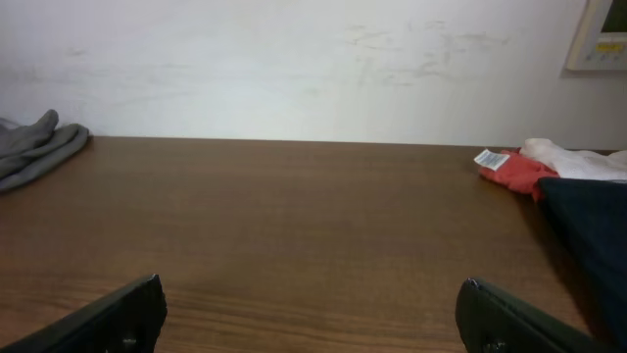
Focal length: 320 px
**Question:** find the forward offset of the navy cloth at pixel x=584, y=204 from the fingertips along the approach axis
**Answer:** ~24.3 centimeters

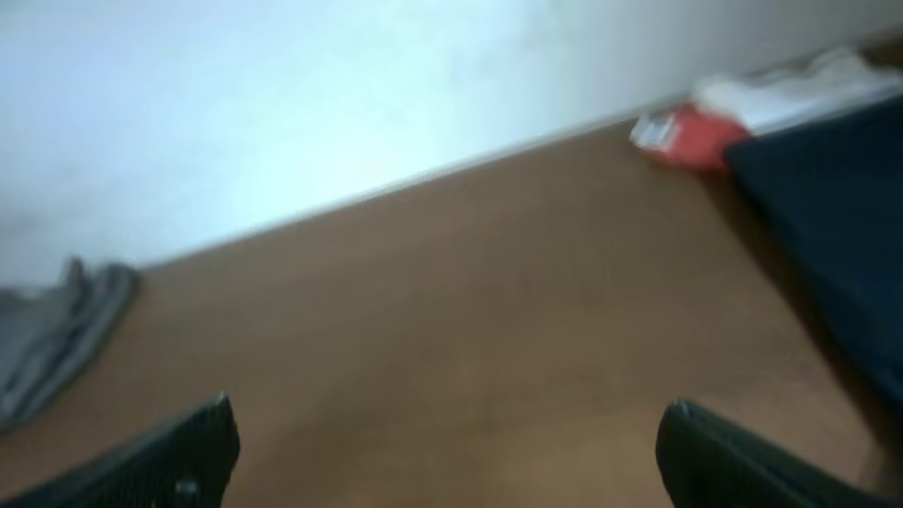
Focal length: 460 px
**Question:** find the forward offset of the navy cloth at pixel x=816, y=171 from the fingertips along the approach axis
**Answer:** ~29.8 centimeters

